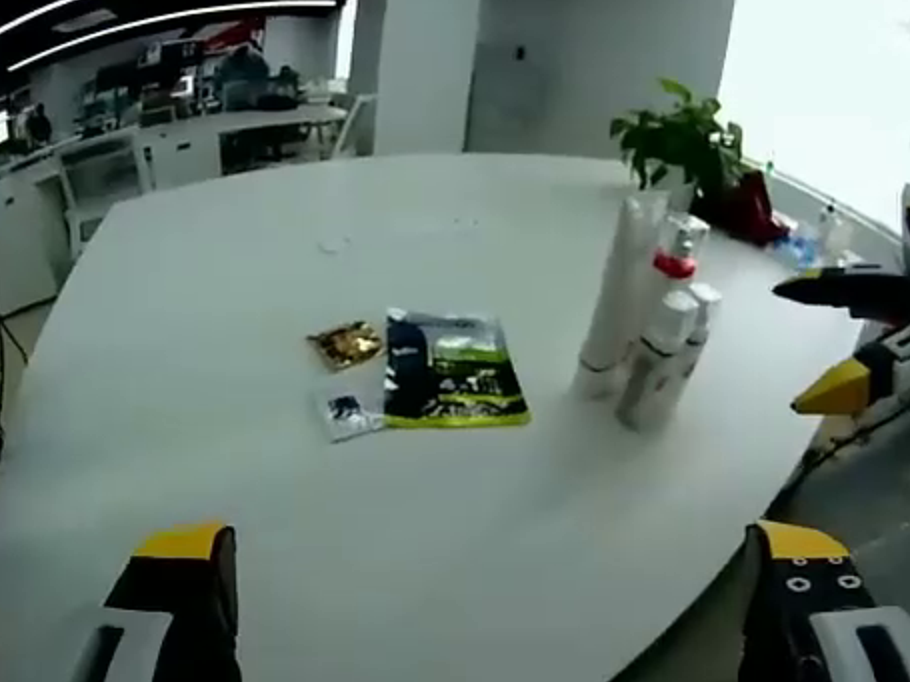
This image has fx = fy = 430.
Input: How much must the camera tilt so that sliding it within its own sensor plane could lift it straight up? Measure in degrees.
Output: 36 degrees
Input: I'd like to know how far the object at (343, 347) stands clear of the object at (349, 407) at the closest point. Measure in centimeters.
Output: 1 cm
